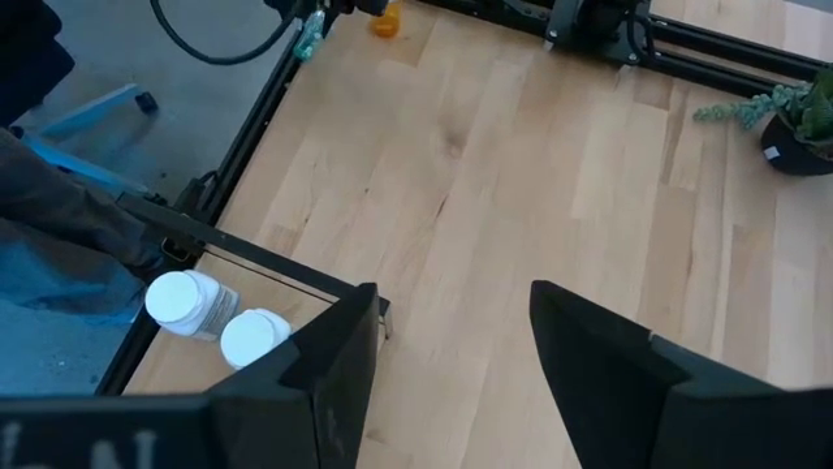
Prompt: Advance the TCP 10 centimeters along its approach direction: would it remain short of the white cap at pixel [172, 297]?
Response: yes

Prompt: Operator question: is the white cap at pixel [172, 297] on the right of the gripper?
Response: no

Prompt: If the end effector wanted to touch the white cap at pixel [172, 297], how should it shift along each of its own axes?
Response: left by 19.5 centimeters; down by 10.2 centimeters; forward by 18.5 centimeters

